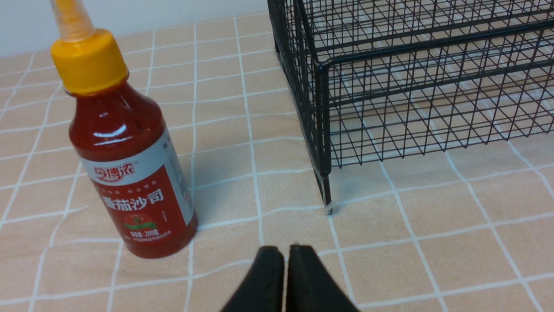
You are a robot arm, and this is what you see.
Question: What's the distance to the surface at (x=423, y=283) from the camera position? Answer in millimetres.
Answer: 265 mm

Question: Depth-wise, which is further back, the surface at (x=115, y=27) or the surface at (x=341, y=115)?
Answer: the surface at (x=115, y=27)

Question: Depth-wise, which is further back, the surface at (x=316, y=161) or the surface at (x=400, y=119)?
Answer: the surface at (x=400, y=119)

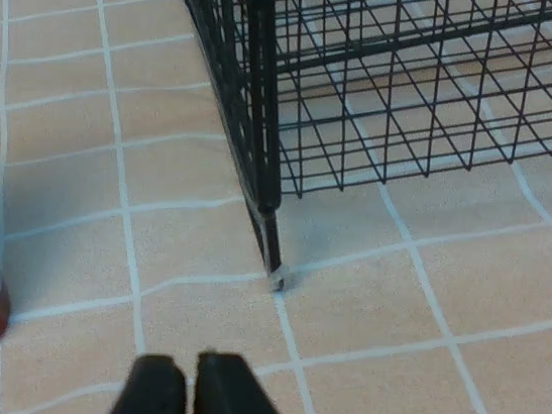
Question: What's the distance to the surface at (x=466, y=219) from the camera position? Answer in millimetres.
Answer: 340 mm

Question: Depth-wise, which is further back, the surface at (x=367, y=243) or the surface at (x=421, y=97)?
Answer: the surface at (x=421, y=97)

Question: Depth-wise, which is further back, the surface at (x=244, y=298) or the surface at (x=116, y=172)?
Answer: the surface at (x=116, y=172)

